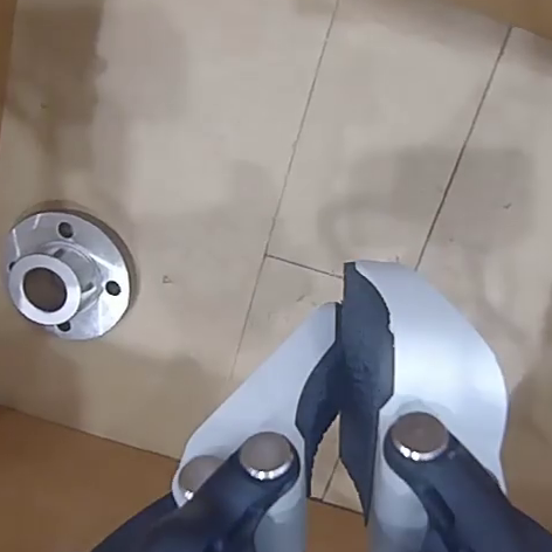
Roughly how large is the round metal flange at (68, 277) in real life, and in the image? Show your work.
Physical size ≈ 5.6 cm
Edges: (68, 211), (68, 338)
Size in the image = 338 - 211 = 127 px
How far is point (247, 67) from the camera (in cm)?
21.3
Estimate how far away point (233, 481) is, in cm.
8.4
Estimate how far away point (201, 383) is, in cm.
25.8
